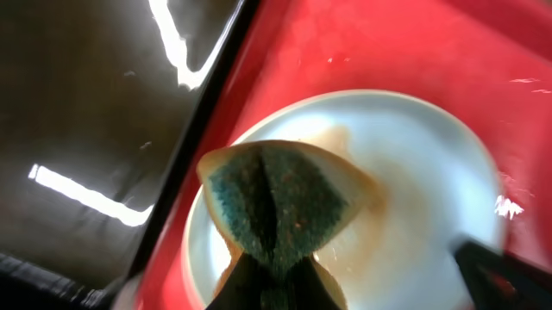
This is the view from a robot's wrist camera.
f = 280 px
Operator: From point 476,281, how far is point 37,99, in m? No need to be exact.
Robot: About 0.28 m, straight-line.
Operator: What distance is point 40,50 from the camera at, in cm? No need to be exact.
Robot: Roughly 15 cm.
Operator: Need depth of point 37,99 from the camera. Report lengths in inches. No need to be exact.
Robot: The camera is 6 in from point 37,99.
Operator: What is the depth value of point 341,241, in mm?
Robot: About 179 mm from the camera.
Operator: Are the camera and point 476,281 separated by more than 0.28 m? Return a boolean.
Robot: false
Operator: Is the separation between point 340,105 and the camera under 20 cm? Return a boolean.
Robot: true
